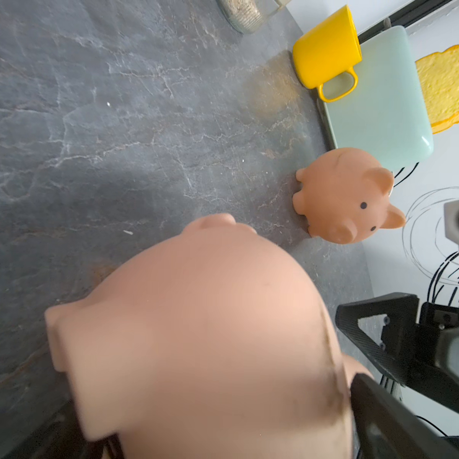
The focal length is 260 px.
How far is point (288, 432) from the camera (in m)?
0.068
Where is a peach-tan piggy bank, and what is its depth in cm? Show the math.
Pixel: (342, 198)
Edges: (329, 151), (360, 240)
Size in pixels = √((360 - 329)² + (240 - 151)²) = 94 px
Physical size ≈ 10.9 cm
Depth = focal length × physical size / size in pixels = 260 × 10.9 / 94 = 30.1 cm
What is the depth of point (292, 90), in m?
0.424
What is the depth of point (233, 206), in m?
0.230
